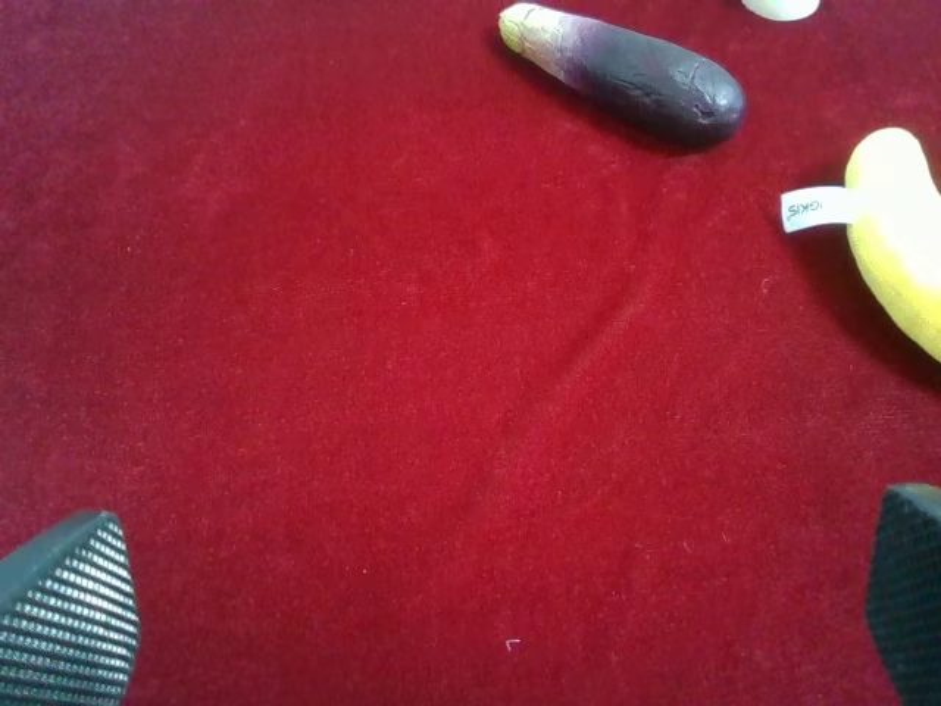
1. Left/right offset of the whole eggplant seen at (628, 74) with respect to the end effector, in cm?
Right 8.2cm.
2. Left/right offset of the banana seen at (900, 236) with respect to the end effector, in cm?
Right 20.0cm.
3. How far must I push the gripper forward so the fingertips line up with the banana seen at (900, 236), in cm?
~31.2cm.
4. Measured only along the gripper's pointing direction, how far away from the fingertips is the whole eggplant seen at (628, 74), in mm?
~394mm.
